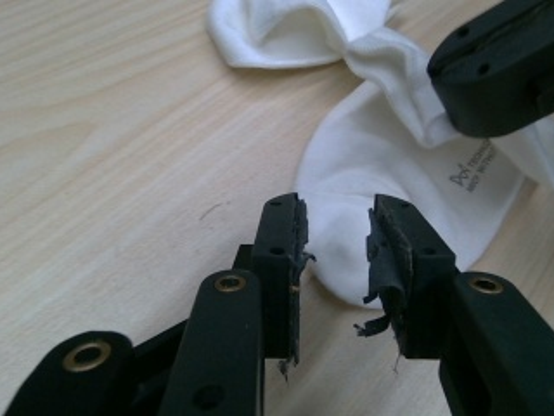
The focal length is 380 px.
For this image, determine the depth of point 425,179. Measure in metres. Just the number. 0.138
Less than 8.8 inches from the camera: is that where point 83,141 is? yes
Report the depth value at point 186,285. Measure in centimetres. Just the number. 12.1
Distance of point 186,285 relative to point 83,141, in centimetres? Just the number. 7.0
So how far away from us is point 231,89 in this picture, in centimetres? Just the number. 16.5
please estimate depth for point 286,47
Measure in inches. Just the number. 6.5
